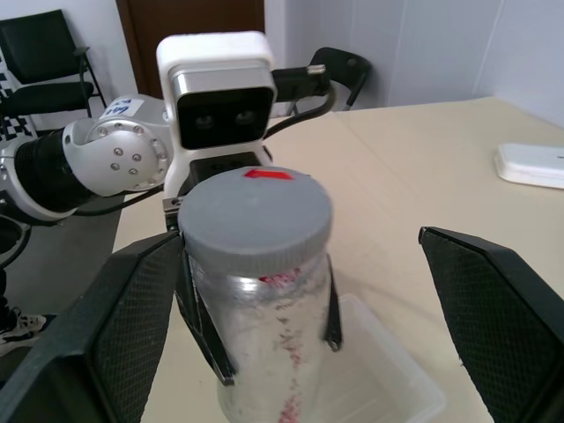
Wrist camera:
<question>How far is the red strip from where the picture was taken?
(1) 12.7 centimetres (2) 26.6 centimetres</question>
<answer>(1)</answer>
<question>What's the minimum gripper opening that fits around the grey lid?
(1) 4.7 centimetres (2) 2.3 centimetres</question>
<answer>(1)</answer>
